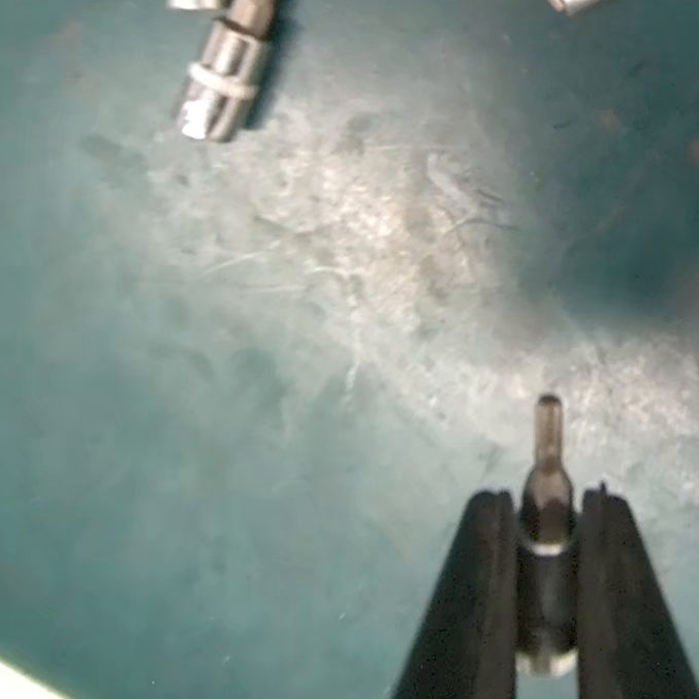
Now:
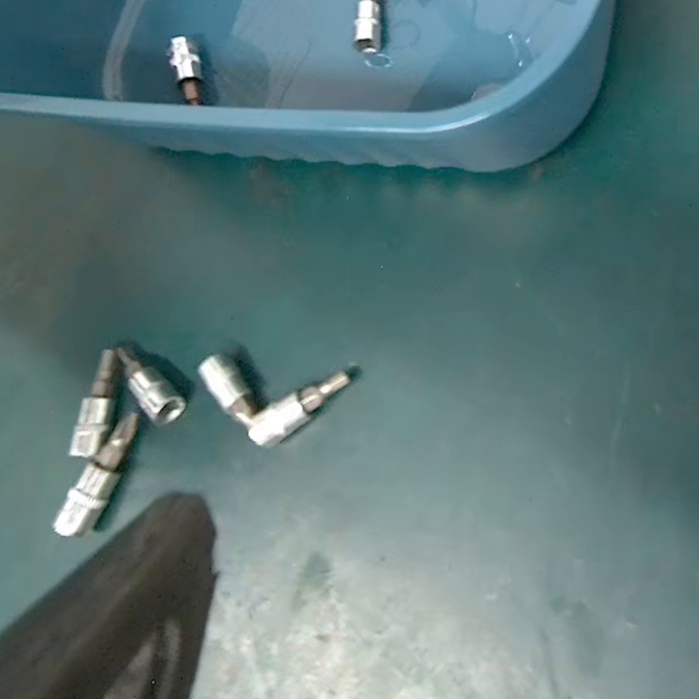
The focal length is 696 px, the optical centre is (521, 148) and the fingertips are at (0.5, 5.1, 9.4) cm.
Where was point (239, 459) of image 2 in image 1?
[505, 26]
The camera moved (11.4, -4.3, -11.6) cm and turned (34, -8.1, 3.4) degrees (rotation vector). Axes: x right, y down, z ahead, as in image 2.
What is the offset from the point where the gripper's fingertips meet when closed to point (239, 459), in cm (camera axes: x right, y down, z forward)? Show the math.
In image 1: (505, 26)
Lens distortion: small
Without the rotation = (505, 26) rotated by (-34, 8.1, -3.4) degrees = (615, 458)
Parallax in x = 615 - 239 = 376 px
Pixels from centre = 615 - 521 = 94 px
Depth = (focal length * move right - pixels from centre * move ahead) / parallax = (696 * 11.4 - 94 * (-11.6)) / 376 = (7934.4 - (-1090.4)) / 376 = 9024.8 / 376 = 24.0 cm
Right of the camera ~ -9.8 cm
Down from the camera ~ 10.0 cm
Offset = (right, down, depth) - fingertips = (-9.8, 10.0, 24.0) - (0.5, 5.1, 9.4) = (-10.3, 4.9, 14.6) cm
Would closing now pinch that exact spot? no
